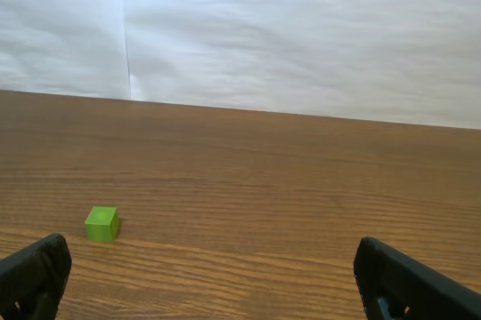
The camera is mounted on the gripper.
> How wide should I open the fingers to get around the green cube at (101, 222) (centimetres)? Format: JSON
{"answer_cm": 3.4}
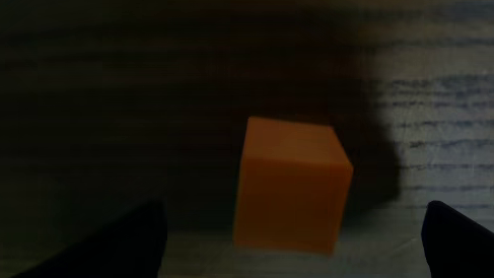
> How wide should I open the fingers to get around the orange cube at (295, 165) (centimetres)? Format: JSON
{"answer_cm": 2.5}
